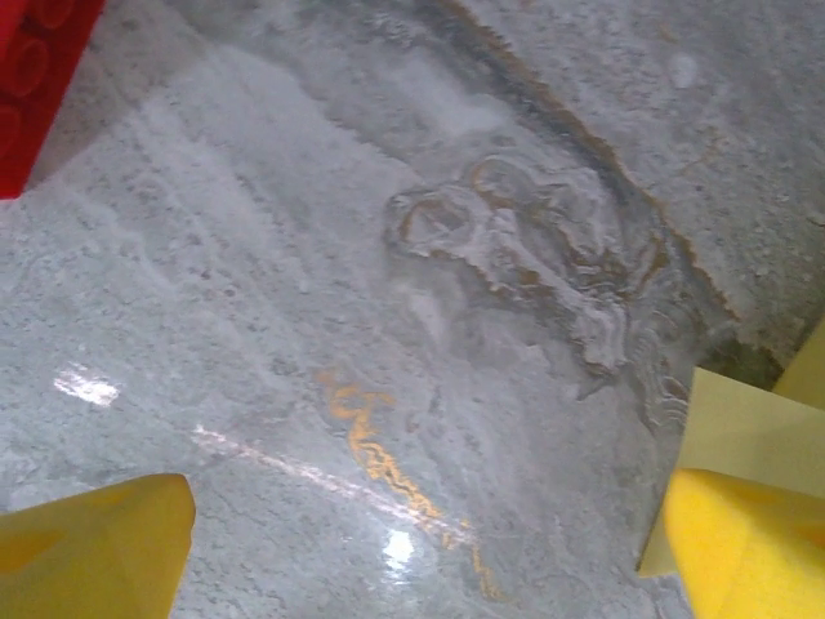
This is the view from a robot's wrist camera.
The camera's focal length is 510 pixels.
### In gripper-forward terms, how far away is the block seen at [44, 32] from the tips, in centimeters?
5.8 centimeters or so.

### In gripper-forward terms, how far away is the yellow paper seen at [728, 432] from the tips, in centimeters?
7.8 centimeters or so.

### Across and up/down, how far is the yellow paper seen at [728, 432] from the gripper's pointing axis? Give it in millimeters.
Move 111 millimeters to the right and 47 millimeters down.

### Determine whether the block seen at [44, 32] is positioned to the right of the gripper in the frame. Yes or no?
no

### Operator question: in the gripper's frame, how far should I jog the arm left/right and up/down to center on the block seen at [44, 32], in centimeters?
To line the gripper up with the block seen at [44, 32] in its own frame, it should move 8.6 centimeters to the left and 7.9 centimeters up.

